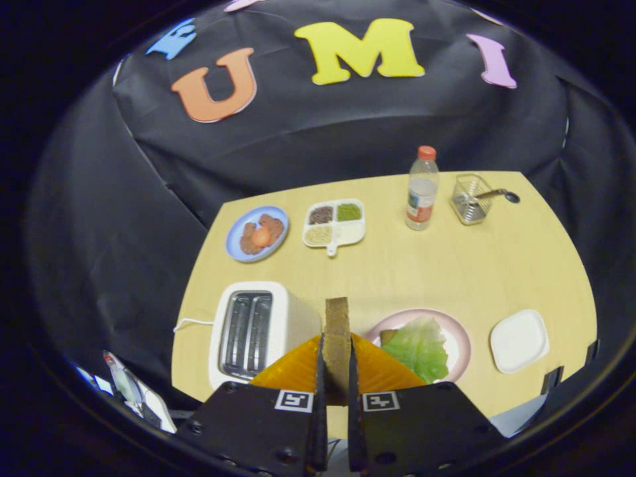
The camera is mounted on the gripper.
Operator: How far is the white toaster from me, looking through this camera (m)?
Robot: 0.270
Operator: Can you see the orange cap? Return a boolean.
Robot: true
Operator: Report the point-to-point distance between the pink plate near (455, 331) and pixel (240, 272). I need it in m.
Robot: 0.529
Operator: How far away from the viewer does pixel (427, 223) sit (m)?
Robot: 0.457
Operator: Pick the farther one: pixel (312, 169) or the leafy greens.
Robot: pixel (312, 169)
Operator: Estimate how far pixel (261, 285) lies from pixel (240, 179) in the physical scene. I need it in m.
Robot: 0.632
